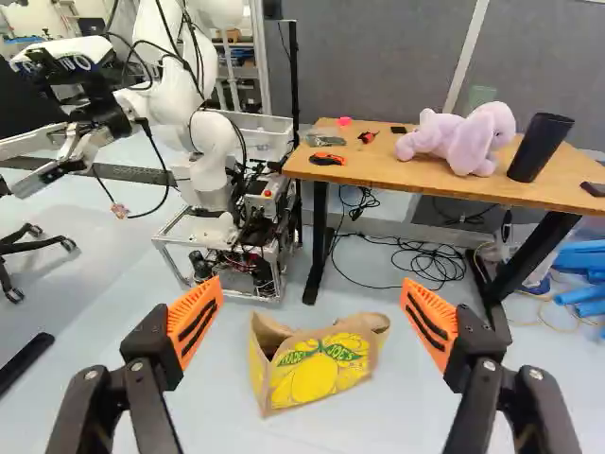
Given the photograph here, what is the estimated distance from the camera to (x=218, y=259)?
1.114m

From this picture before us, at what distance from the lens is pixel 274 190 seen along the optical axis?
0.942m

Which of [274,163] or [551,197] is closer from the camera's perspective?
[551,197]

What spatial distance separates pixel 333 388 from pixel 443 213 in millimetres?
1091

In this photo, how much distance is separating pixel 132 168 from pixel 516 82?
299.0 centimetres

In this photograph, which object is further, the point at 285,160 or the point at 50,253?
the point at 50,253

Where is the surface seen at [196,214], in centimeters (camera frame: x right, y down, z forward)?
(-39.7, -7.7, 78.7)

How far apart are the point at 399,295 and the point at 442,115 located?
840 mm

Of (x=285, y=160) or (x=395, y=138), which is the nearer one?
(x=395, y=138)

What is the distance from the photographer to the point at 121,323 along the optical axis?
105.4cm

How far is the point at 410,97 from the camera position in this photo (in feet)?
3.311

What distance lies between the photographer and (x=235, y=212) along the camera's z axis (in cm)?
86.6

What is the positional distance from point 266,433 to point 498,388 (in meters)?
0.930

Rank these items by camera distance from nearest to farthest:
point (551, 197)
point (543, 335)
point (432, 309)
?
point (432, 309), point (551, 197), point (543, 335)

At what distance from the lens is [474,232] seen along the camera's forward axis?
1.339 m

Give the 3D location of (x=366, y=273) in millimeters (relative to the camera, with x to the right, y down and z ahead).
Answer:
(319, 212, 1280)

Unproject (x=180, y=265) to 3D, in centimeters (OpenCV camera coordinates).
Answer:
(-76.4, 17.0, 132.3)

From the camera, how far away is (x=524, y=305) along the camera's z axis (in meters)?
1.120

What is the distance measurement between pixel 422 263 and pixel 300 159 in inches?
39.47

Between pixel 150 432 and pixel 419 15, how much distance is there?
127.3cm

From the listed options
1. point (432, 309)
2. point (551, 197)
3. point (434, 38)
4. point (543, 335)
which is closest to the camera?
point (432, 309)

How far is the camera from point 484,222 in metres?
1.279

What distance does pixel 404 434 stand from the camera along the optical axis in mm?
754
